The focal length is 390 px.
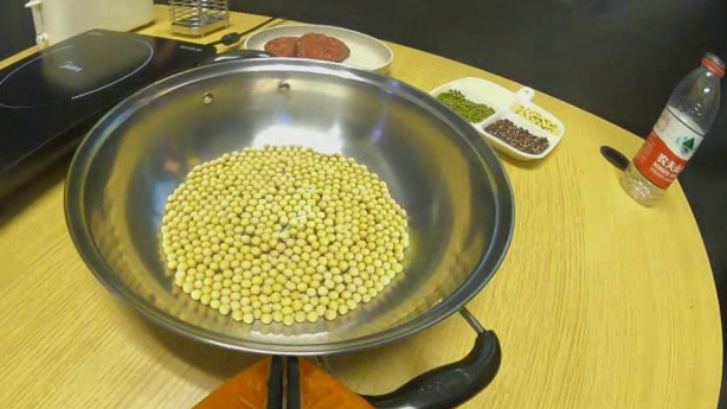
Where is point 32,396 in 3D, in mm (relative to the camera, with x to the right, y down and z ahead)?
(-181, 130, 128)

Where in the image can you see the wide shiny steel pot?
(454, 160)

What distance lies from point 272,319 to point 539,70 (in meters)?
0.636

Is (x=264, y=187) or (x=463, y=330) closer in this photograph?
(x=463, y=330)

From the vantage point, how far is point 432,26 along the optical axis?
61.3 cm

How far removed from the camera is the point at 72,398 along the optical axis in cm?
13.8

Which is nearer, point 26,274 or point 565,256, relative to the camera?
point 26,274

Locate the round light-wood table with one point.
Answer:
[596, 336]

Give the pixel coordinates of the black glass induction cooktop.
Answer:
(27, 94)

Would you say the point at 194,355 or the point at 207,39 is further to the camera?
the point at 207,39

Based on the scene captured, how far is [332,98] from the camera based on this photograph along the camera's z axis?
0.305m

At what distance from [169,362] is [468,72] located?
0.622m

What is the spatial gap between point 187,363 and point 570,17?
0.722 m

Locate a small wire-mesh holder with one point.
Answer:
(200, 6)

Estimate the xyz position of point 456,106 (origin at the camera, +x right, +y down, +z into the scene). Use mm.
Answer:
(119, -136, 451)

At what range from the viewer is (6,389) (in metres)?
0.122

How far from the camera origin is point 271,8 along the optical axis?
691 millimetres

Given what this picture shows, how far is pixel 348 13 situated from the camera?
25.56 inches

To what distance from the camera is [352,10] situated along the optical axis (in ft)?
2.107

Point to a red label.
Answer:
(668, 135)

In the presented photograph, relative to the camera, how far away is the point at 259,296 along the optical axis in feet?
0.688

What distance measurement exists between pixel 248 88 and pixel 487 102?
0.323 metres
